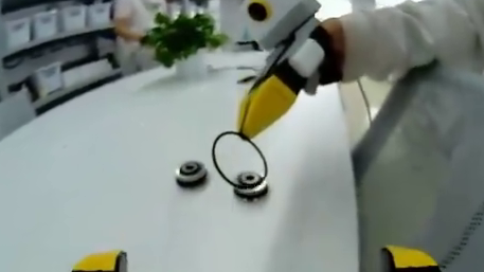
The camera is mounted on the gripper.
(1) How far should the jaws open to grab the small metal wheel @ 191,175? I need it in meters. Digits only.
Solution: 0.040
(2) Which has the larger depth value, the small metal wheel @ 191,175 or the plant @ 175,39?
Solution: plant
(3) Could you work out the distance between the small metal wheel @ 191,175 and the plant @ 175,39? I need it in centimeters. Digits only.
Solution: 73.0
